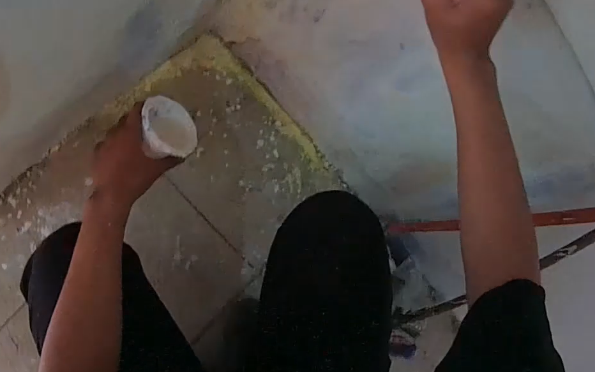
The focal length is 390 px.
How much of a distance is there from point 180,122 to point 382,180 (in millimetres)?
491

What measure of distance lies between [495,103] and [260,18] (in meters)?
0.557

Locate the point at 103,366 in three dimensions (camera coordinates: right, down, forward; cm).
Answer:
(-20.1, 19.8, 35.1)

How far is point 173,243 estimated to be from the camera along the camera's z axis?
0.797 meters

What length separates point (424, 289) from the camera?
38.09 inches

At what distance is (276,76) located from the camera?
882 mm

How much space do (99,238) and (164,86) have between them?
1.705 ft

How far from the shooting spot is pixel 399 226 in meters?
0.919

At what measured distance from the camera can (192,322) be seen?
78.3 centimetres

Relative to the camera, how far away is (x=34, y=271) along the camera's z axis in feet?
1.433

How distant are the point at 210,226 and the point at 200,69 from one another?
1.213ft

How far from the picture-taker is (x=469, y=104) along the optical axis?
356mm

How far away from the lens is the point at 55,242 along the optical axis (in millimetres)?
459

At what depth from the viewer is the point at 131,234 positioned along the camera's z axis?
29.85 inches

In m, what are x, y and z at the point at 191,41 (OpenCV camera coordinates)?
(-0.249, -0.341, 0.860)

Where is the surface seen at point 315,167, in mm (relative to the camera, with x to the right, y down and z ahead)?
(45, -46, 975)
